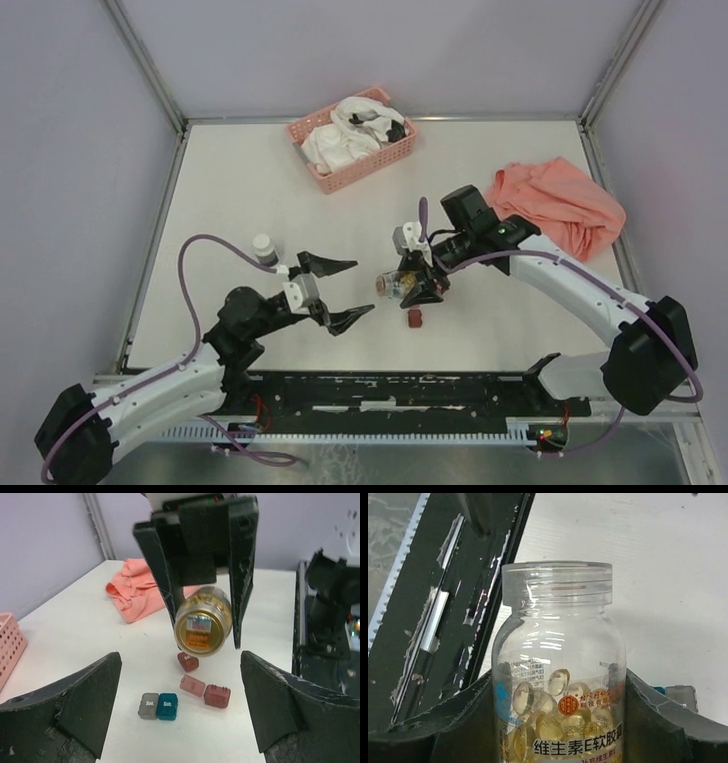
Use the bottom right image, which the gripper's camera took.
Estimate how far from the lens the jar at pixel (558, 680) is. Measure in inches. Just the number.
3.6
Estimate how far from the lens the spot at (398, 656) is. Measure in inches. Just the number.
13.2
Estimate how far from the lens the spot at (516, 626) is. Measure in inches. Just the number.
3.9
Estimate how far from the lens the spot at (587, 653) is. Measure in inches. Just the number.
3.7
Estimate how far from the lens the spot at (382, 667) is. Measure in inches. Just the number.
13.2
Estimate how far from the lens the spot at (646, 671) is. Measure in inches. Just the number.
11.9
